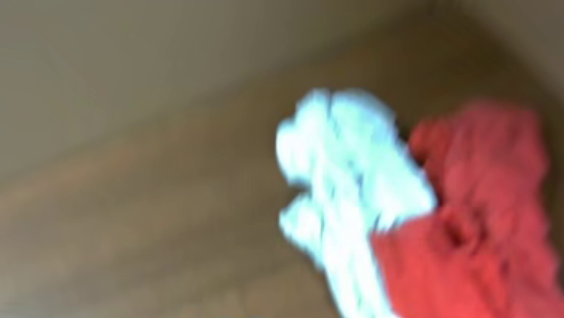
- For this image, determine the depth of the point at (552, 201). In centimeters, please. Just the number.
= 59.8
- For this image, determine the depth of the point at (249, 122). In centimeters, please. Just the number.
= 69.9
- For this image, determine the depth of the point at (236, 71). In centimeters, please. Just the number.
= 70.5
- For this image, determine the depth of the point at (530, 218). In centimeters, please. Just the number.
= 54.1
- For this image, determine the depth of the point at (470, 285). In centimeters, please. Just the number.
= 50.3
- For this image, determine the depth of the point at (18, 246). In centimeters, please. Just the number.
= 61.8
- If I'm looking through this camera, how far away is the point at (392, 300)? In centimeters, please. Just the number.
= 51.1
